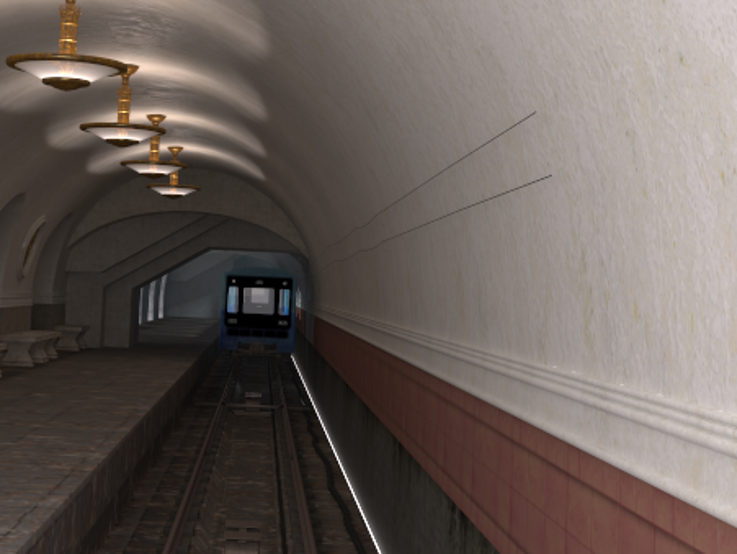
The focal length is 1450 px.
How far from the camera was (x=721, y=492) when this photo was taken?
12.2 ft

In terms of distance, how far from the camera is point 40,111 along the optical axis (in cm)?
1844

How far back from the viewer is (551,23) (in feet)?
15.6

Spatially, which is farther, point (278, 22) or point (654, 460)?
point (278, 22)

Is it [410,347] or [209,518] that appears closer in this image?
[410,347]

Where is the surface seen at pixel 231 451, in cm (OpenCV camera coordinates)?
(-221, 281, 2337)

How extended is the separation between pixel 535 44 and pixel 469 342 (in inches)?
131

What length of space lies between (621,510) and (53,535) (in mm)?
5406

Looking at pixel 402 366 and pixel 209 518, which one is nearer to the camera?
pixel 402 366

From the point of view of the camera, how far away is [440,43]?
6.66 meters

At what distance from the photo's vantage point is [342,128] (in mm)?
12231

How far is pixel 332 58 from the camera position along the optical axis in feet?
33.0

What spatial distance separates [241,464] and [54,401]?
15.4ft

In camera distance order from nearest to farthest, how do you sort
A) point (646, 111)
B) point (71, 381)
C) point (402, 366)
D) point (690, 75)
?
point (690, 75), point (646, 111), point (402, 366), point (71, 381)

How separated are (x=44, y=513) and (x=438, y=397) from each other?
2638 millimetres

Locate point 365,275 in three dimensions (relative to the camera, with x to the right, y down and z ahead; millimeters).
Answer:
(-42, -21, 15875)

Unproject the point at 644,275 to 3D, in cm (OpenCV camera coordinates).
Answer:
(82, -1, 441)

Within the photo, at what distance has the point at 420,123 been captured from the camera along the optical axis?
27.3 ft

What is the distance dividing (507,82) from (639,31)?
1817 mm

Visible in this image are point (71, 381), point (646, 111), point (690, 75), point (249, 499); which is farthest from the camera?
point (71, 381)

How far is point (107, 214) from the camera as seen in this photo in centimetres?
3079

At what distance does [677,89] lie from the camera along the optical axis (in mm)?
3758

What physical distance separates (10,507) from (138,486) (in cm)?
864
